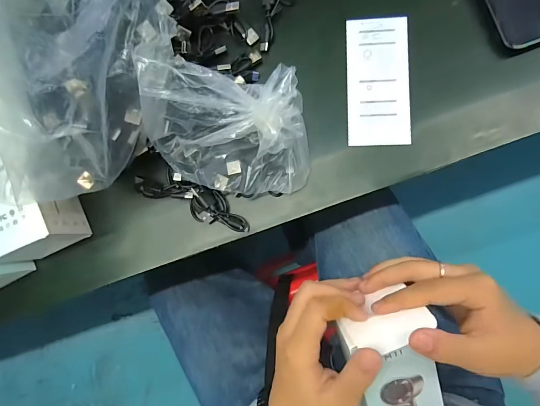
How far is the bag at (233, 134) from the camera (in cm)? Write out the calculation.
Edge pixels: (143, 125), (305, 127)
Physical size ≈ 13.4 cm
Apparent size = √((305 − 143)² + (127 − 125)²) = 162 px
Focal length ≈ 340 px
Depth = focal length × physical size ÷ apparent size = 340 × 13.4 ÷ 162 = 28.1 cm
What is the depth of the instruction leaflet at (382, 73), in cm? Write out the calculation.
Edge pixels: (375, 17), (379, 145)
Physical size ≈ 11.8 cm
Apparent size = √((379 − 375)² + (145 − 17)²) = 128 px
Depth = focal length × physical size ÷ apparent size = 340 × 11.8 ÷ 128 = 31.3 cm
